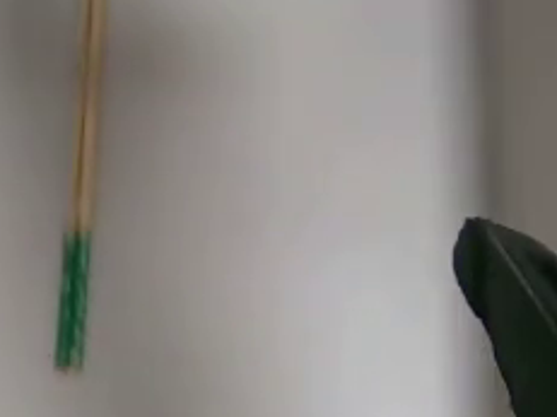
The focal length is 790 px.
In this picture, how far from the camera is the chopsticks seen at [80, 165]? Report lengths in cm. Use a full sentence.
The camera sees the chopsticks seen at [80, 165] at a depth of 41.1 cm.

How distant is the spot at pixel [39, 215] from the chopsticks seen at [80, 165]? Report lengths in cm. Use a full sentence.
From the chopsticks seen at [80, 165] to the spot at pixel [39, 215] it is 3.5 cm.

In this picture, how far from the camera is the spot at pixel [468, 167]? Report lengths in cm. Use a full sentence.
The distance from the camera to the spot at pixel [468, 167] is 42.7 cm.

